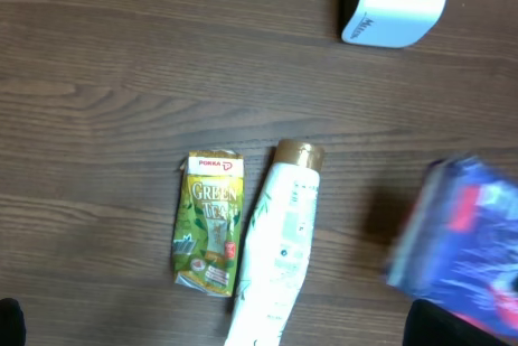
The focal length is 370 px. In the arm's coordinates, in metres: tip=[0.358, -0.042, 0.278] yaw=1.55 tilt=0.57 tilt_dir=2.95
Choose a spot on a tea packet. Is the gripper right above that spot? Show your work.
Tea packet: pixel (208, 223)
Going straight down, the gripper lands at: (177, 254)
Error right in the image ≈ 0.027 m
Error up in the image ≈ 0.030 m
Image right, in the arm's axes = (cos(yaw), sin(yaw)) = (cos(1.55), sin(1.55)) = (0.021, 1.000)
Image up, in the arm's axes = (-sin(yaw), cos(yaw)) = (-1.000, 0.021)
Move = error right × image right + error up × image up = 0.027 × (0.021, 1.000) + 0.030 × (-1.000, 0.021) = (-0.029, 0.028) m
Target = tip + move = (0.358, -0.042) + (-0.029, 0.028) = (0.329, -0.014) m
Length of the move = √((-0.029)² + 0.028²) = 0.040 m
Lined up (within 0.02 m)? 0.040 ≥ 0.02, so no
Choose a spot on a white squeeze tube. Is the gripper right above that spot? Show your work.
White squeeze tube: pixel (280, 233)
Going straight down, the gripper lands at: (177, 254)
Error right in the image ≈ 0.098 m
Error up in the image ≈ 0.021 m
Image right, in the arm's axes = (cos(yaw), sin(yaw)) = (cos(1.55), sin(1.55)) = (0.021, 1.000)
Image up, in the arm's axes = (-sin(yaw), cos(yaw)) = (-1.000, 0.021)
Move = error right × image right + error up × image up = 0.098 × (0.021, 1.000) + 0.021 × (-1.000, 0.021) = (-0.019, 0.098) m
Target = tip + move = (0.358, -0.042) + (-0.019, 0.098) = (0.339, 0.056) m
Length of the move = √((-0.019)² + 0.098²) = 0.100 m
Lined up (within 0.02 m)? 0.100 ≥ 0.02, so no
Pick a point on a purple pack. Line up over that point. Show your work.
Purple pack: pixel (483, 231)
Going straight down, the gripper lands at: (177, 254)
Error right in the image ≈ 0.243 m
Error up in the image ≈ 0.024 m
Image right, in the arm's axes = (cos(yaw), sin(yaw)) = (cos(1.55), sin(1.55)) = (0.021, 1.000)
Image up, in the arm's axes = (-sin(yaw), cos(yaw)) = (-1.000, 0.021)
Move = error right × image right + error up × image up = 0.243 × (0.021, 1.000) + 0.024 × (-1.000, 0.021) = (-0.019, 0.244) m
Target = tip + move = (0.358, -0.042) + (-0.019, 0.244) = (0.339, 0.202) m
Length of the move = √((-0.019)² + 0.244²) = 0.245 m
Already lined up (within 0.02 m)? 0.245 ≥ 0.02, so no
